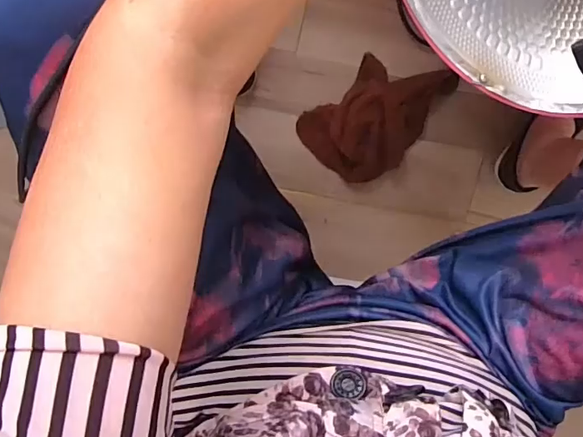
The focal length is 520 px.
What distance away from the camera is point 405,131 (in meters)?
0.671

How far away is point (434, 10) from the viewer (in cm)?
38.5

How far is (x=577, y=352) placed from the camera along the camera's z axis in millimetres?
344

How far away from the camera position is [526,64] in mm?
403

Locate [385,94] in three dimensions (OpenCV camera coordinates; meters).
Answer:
(0.119, -0.159, 0.636)

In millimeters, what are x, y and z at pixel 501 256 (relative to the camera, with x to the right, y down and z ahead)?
(175, 36, 410)

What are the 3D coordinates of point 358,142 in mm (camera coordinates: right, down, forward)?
(89, -101, 671)

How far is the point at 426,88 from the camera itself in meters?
0.672

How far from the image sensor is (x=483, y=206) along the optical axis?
73.3 centimetres

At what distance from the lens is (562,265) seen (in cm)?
36.1

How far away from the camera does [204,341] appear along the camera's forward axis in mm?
372

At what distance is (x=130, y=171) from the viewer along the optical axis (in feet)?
0.536
